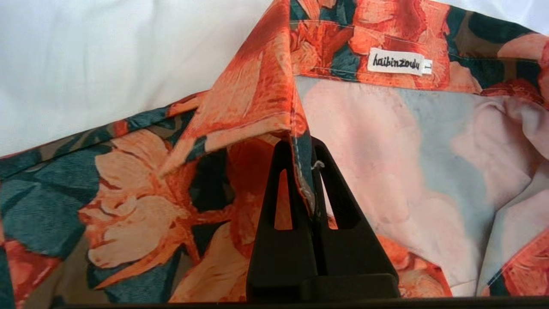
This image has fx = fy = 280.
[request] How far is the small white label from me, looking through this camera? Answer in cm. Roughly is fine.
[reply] about 18 centimeters
